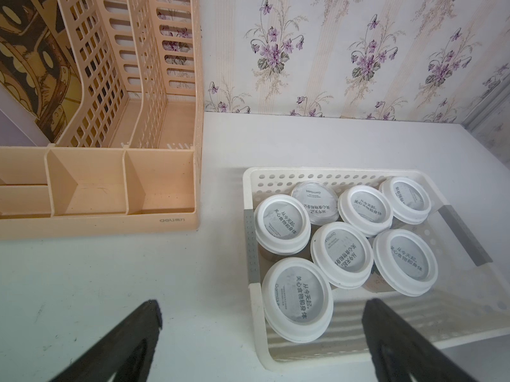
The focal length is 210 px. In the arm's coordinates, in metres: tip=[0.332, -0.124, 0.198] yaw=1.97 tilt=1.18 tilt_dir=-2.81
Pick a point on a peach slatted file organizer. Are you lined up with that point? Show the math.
Peach slatted file organizer: at (93, 185)
Spot straight below the gripper: (236, 353)
Offset right in the picture ≈ -0.212 m
Offset up in the picture ≈ 0.171 m
Picture right, in the arm's axes = (cos(yaw), sin(yaw)) = (cos(1.97), sin(1.97)) = (-0.389, 0.921)
Picture up, in the arm's axes = (-sin(yaw), cos(yaw)) = (-0.921, -0.389)
Move = offset right * picture right + offset up * picture up = -0.212 * (-0.389, 0.921) + 0.171 * (-0.921, -0.389) = (-0.075, -0.262) m
Goal = tip + move = (0.332, -0.124) + (-0.075, -0.262) = (0.257, -0.386) m
Length of the move = sqrt((-0.075)^2 + (-0.262)^2) = 0.273 m
Lined up (within 0.02 m)? 0.273 >= 0.02, so no
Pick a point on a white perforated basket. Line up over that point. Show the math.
White perforated basket: at (325, 172)
Spot straight below the gripper: (236, 353)
Offset right in the picture ≈ 0.110 m
Offset up in the picture ≈ 0.199 m
Picture right, in the arm's axes = (cos(yaw), sin(yaw)) = (cos(1.97), sin(1.97)) = (-0.389, 0.921)
Picture up, in the arm's axes = (-sin(yaw), cos(yaw)) = (-0.921, -0.389)
Move = offset right * picture right + offset up * picture up = 0.110 * (-0.389, 0.921) + 0.199 * (-0.921, -0.389) = (-0.226, 0.024) m
Goal = tip + move = (0.332, -0.124) + (-0.226, 0.024) = (0.106, -0.100) m
Length of the move = sqrt((-0.226)^2 + 0.024^2) = 0.227 m
Already lined up (within 0.02 m)? 0.227 >= 0.02, so no
